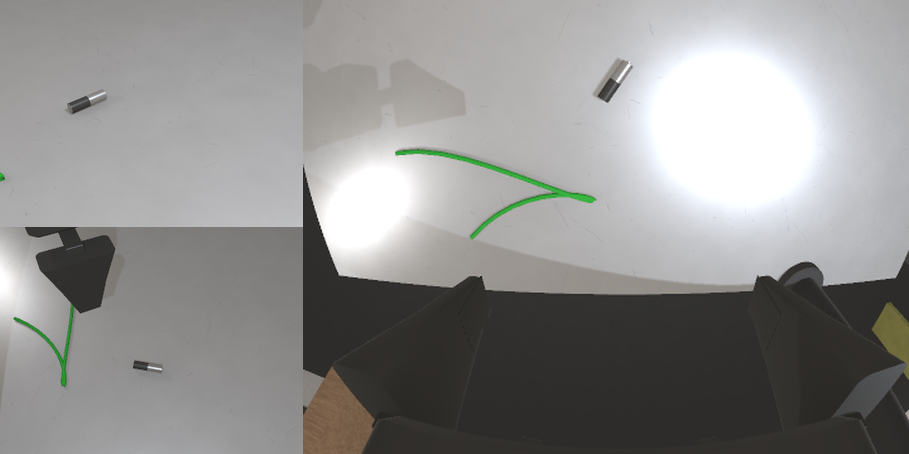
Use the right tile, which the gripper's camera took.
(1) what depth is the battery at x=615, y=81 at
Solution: The depth of the battery at x=615, y=81 is 31.8 cm.
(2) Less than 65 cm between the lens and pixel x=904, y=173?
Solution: yes
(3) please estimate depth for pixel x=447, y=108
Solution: Looking through the camera, pixel x=447, y=108 is about 33.8 cm away.
